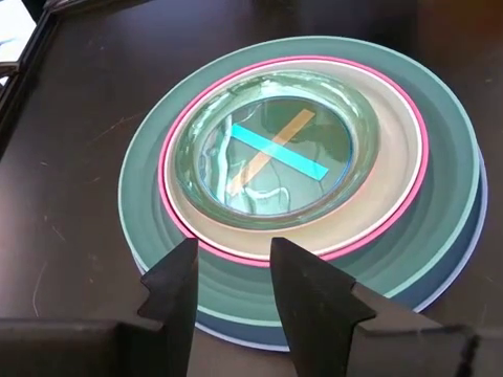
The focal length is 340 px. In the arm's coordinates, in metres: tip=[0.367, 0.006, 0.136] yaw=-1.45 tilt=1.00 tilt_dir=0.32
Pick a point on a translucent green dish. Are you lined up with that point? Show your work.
Translucent green dish: at (316, 158)
Where the gripper would land if lowered straight down: (283, 341)
Offset right in the image ≈ 0.045 m
Offset up in the image ≈ 0.119 m
Image right, in the arm's axes = (cos(yaw), sin(yaw)) = (cos(-1.45), sin(-1.45)) = (0.121, -0.993)
Image up, in the arm's axes = (-sin(yaw), cos(yaw)) = (0.993, 0.121)
Move = offset right · image right + offset up · image up = 0.045 · (0.121, -0.993) + 0.119 · (0.993, 0.121) = (0.124, -0.030) m
Goal = tip + move = (0.367, 0.006) + (0.124, -0.030) = (0.491, -0.024) m
Distance to move = √(0.124² + (-0.030)²) = 0.128 m
Lined up (within 0.02 m)? 0.128 ≥ 0.02, so no
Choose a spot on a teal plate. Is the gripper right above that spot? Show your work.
Teal plate: at (395, 261)
Where the gripper would land if lowered straight down: (283, 341)
Offset right in the image ≈ 0.071 m
Offset up in the image ≈ 0.031 m
Image right, in the arm's axes = (cos(yaw), sin(yaw)) = (cos(-1.45), sin(-1.45)) = (0.121, -0.993)
Image up, in the arm's axes = (-sin(yaw), cos(yaw)) = (0.993, 0.121)
Move = offset right · image right + offset up · image up = 0.071 · (0.121, -0.993) + 0.031 · (0.993, 0.121) = (0.039, -0.067) m
Goal = tip + move = (0.367, 0.006) + (0.039, -0.067) = (0.406, -0.061) m
Distance to move = √(0.039² + (-0.067)²) = 0.078 m
Lined up (within 0.02 m)? 0.078 ≥ 0.02, so no
